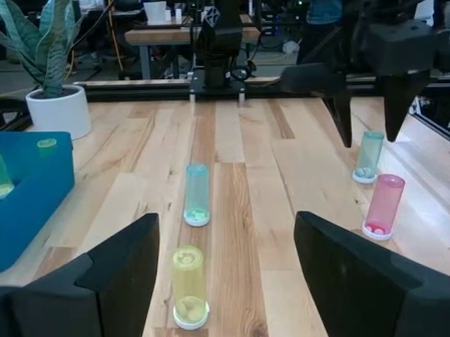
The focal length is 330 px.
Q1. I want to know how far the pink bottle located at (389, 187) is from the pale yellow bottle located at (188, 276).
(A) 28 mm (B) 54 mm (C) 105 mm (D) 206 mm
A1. D

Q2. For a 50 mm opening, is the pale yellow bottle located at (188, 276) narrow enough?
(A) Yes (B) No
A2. A

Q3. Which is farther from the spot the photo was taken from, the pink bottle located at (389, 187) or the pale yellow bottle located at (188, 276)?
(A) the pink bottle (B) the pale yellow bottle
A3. A

